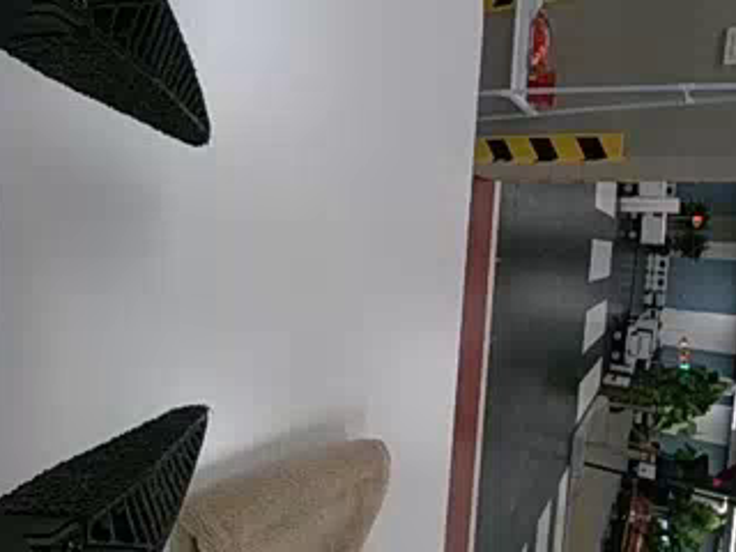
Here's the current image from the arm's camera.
1. camera to the spot at (601, 339) distance pls
I need it in m.
7.46m
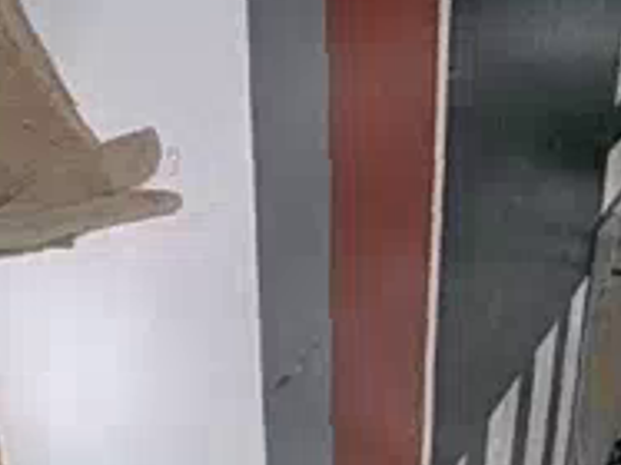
2. camera to the spot at (327, 393) distance pls
I need it in m.
2.59m
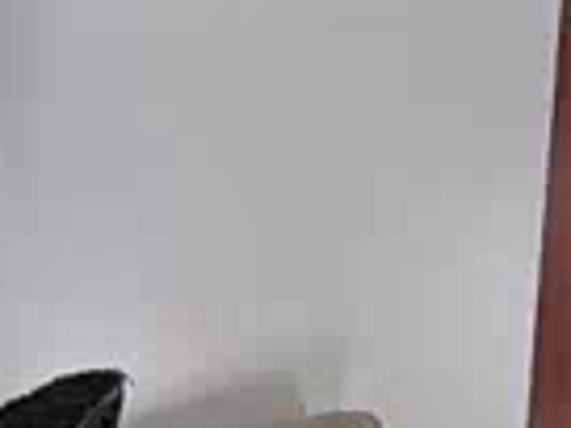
3. camera to the spot at (497, 308) distance pls
I need it in m.
0.53m
